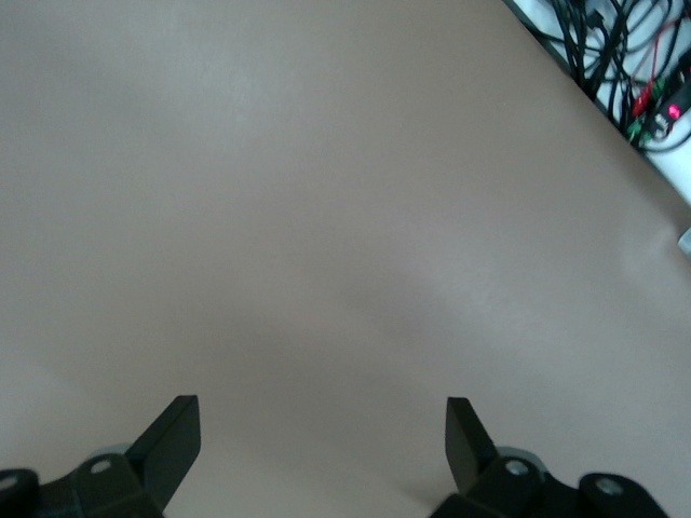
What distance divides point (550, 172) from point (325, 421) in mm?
430

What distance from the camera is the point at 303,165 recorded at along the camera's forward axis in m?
0.48

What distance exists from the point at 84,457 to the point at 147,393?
122mm

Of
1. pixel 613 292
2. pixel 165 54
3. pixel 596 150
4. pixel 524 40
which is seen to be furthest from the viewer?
pixel 613 292

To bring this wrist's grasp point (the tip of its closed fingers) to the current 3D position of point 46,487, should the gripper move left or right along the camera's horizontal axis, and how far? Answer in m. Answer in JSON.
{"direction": "left", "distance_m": 0.068}

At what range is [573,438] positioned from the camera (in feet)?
1.96

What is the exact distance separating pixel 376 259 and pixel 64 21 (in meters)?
0.42

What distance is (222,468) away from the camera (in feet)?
1.82

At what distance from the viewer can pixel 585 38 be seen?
1.584 ft

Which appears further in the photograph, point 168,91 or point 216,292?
point 216,292

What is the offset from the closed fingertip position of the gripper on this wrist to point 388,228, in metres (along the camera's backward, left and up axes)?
(-0.346, -0.058, 0.105)

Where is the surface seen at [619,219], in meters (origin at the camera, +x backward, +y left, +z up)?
(-0.536, -0.349, 0.057)

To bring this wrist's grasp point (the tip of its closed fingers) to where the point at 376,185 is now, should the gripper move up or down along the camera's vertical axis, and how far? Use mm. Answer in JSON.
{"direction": "up", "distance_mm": 156}

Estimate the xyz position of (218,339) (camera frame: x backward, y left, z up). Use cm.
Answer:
(-51.9, 16.2, -9.4)

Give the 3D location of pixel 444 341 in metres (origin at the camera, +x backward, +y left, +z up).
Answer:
(-0.548, -0.125, -0.102)

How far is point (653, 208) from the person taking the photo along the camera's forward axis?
53.7 cm

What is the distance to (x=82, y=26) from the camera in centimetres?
43.5

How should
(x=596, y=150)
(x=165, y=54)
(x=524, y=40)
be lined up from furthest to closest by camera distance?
(x=596, y=150)
(x=524, y=40)
(x=165, y=54)

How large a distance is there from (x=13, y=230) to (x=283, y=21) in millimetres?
383

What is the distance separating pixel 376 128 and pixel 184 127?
0.710ft

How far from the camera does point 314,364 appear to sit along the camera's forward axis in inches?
21.16

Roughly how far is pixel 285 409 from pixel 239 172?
307mm

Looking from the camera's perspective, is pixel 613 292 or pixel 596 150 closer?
pixel 596 150

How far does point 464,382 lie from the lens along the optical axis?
0.56 meters

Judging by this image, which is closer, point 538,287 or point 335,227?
point 335,227

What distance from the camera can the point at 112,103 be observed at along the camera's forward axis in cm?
45.2

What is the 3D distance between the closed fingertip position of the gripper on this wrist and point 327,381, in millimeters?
391
